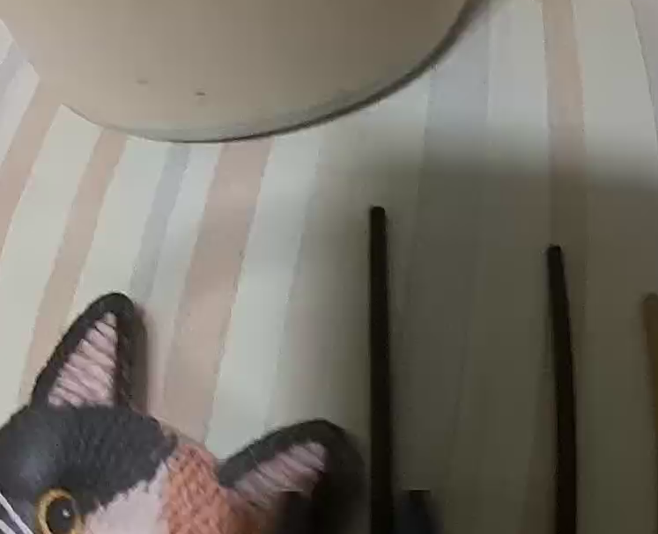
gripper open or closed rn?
open
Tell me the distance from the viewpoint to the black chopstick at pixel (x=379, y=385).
Around 131 millimetres.
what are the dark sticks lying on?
a striped surface
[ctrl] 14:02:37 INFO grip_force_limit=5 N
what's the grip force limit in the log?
The grip force limit is 5 N.
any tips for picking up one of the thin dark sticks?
Line the jaws up across its narrow width and close gently so it doesn't roll or snap.
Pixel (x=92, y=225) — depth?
That's 152 millimetres.
